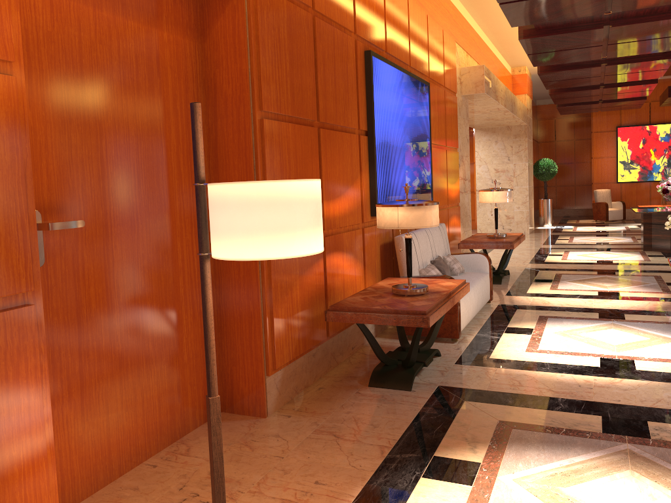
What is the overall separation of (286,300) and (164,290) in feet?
2.68

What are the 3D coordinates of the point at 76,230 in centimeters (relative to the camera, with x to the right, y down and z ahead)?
(-120, 1, 269)

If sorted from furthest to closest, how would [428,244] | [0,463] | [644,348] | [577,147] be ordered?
[577,147], [428,244], [644,348], [0,463]

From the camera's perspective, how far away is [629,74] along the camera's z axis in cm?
1103

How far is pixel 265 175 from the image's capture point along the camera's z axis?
11.6ft

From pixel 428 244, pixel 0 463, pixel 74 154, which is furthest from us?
pixel 428 244

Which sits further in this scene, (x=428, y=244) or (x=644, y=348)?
(x=428, y=244)

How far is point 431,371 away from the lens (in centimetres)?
434

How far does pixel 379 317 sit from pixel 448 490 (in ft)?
4.23

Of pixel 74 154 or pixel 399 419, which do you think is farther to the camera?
pixel 399 419

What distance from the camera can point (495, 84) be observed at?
9.78 metres

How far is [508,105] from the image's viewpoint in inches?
443

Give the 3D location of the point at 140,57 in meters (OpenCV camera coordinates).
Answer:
(-1.04, -0.91, 3.09)

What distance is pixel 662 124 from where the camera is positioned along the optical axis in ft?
56.8

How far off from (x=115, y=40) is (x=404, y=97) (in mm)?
3569

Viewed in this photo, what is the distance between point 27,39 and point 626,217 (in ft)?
61.2

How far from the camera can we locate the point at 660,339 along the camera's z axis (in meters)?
4.92

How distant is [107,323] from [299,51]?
2176mm

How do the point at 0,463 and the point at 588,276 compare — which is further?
the point at 588,276

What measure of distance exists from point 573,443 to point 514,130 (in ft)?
41.0

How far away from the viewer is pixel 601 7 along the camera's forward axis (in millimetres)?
6503

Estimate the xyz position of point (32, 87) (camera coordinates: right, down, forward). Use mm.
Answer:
(-1299, -604, 2488)

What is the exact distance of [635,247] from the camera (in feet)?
36.2
